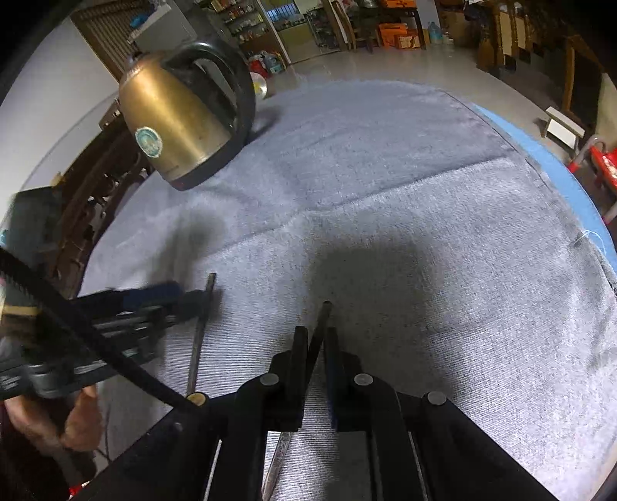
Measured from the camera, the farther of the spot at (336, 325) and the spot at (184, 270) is the spot at (184, 270).
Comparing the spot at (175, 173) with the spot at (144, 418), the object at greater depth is the spot at (175, 173).
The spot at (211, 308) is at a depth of 0.17m.
